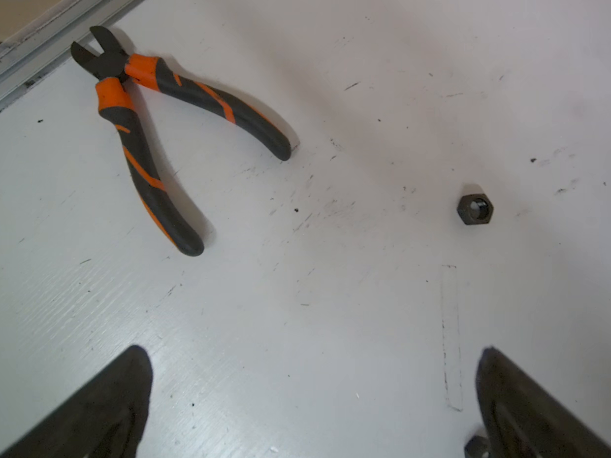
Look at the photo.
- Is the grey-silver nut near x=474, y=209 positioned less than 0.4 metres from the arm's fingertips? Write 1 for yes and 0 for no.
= 1
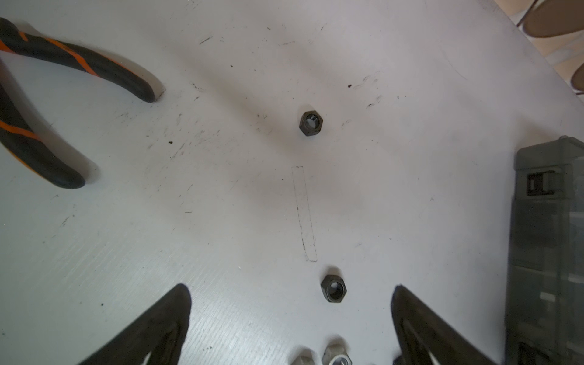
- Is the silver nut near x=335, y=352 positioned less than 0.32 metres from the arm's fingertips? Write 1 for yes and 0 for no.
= 1
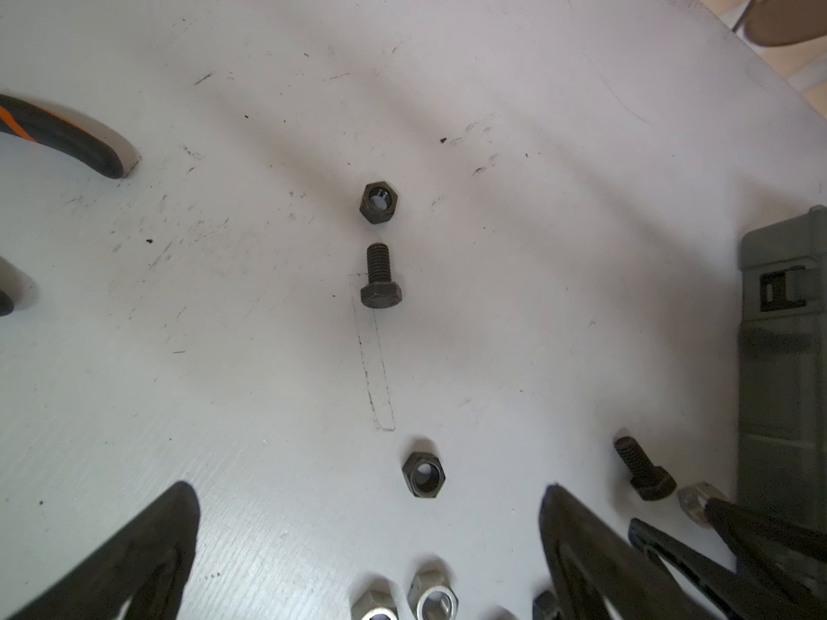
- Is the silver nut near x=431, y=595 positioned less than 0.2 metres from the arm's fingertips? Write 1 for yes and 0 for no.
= 1
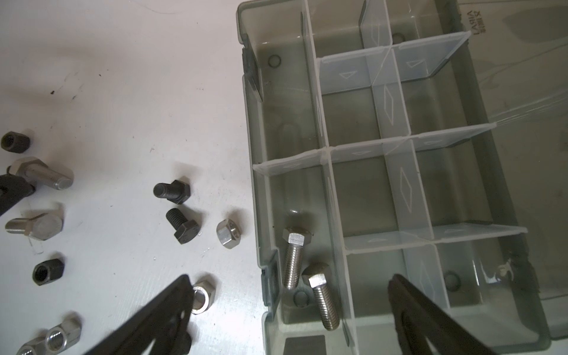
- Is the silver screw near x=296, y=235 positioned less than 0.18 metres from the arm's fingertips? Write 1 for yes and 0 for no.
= 1
